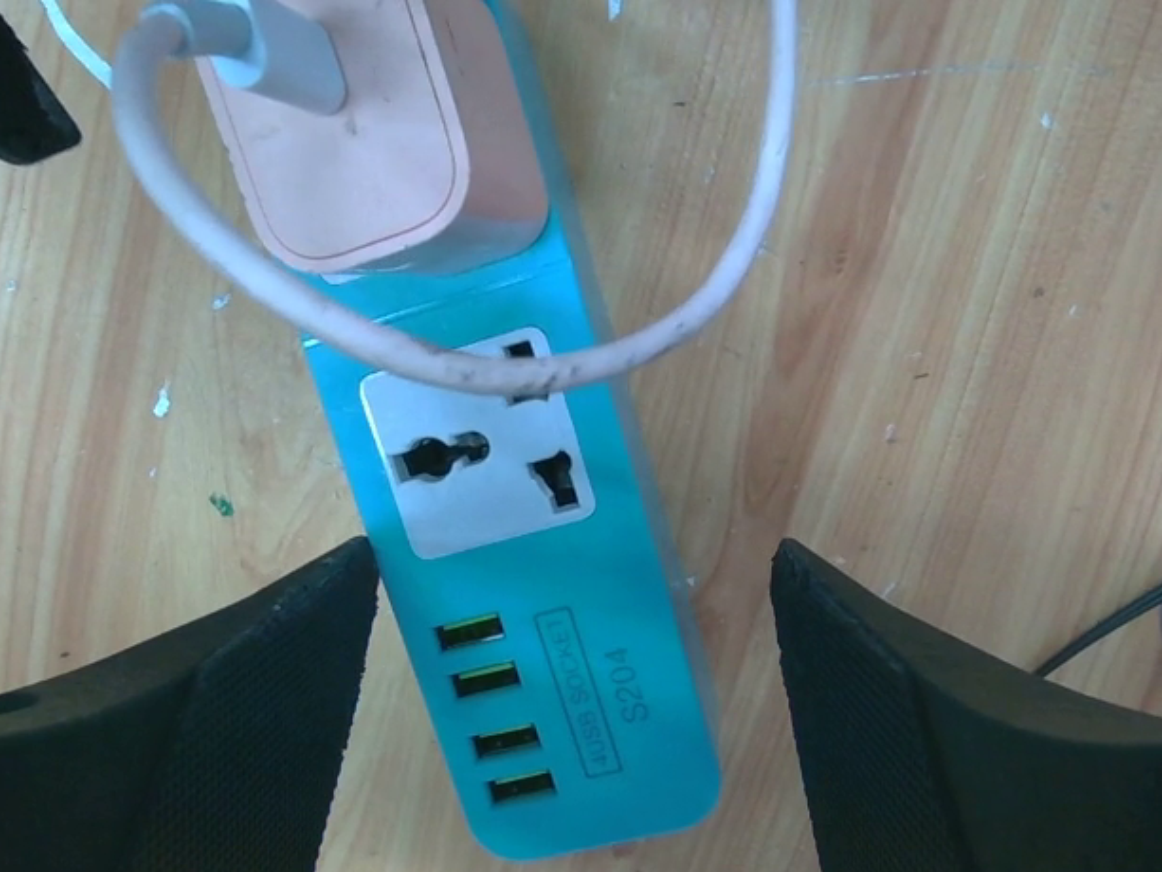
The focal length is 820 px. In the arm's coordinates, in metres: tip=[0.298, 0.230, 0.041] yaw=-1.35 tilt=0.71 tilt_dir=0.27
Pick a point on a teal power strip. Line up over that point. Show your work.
Teal power strip: pixel (548, 624)
Going straight down, the gripper lands at: (572, 557)
Error right in the image ≈ -0.004 m
Error up in the image ≈ -0.009 m
Image right, in the arm's axes = (cos(yaw), sin(yaw)) = (cos(-1.35), sin(-1.35)) = (0.219, -0.976)
Image up, in the arm's axes = (-sin(yaw), cos(yaw)) = (0.976, 0.219)
Move = error right × image right + error up × image up = -0.004 × (0.219, -0.976) + (-0.009) × (0.976, 0.219) = (-0.010, 0.002) m
Goal = tip + move = (0.298, 0.230) + (-0.010, 0.002) = (0.288, 0.232) m
Length of the move = √((-0.010)² + 0.002²) = 0.010 m
Lined up already (within 0.02 m)? 0.010 < 0.02, so yes
